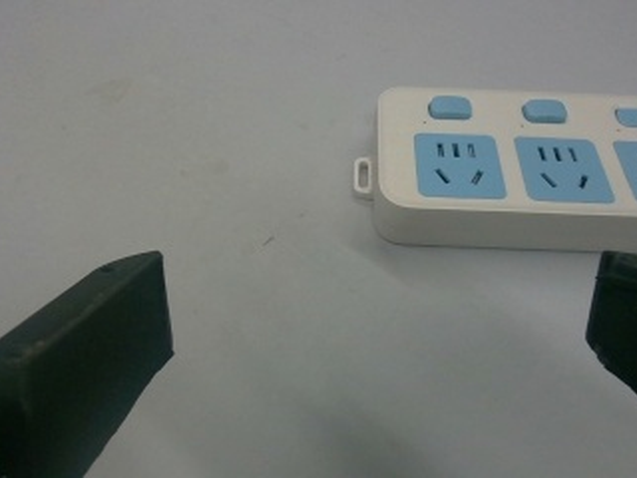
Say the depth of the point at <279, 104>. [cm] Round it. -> 24
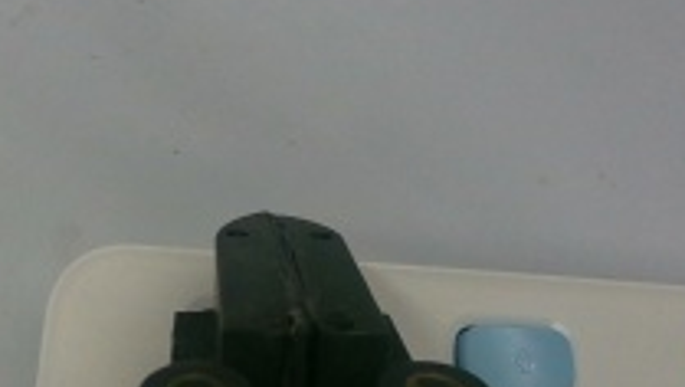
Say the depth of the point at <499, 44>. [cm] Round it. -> 18
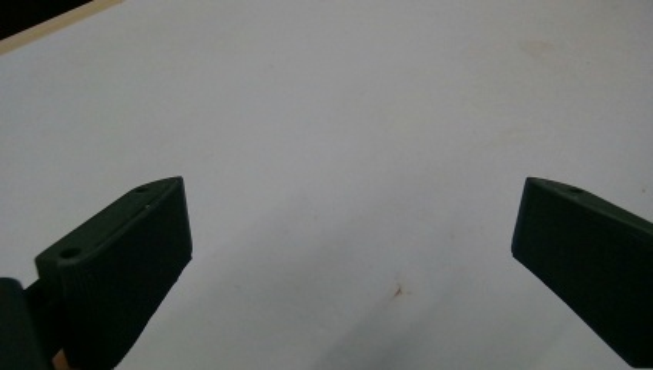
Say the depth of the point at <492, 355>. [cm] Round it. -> 13
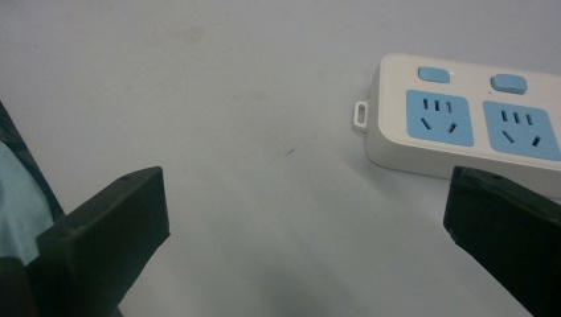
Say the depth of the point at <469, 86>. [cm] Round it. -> 17
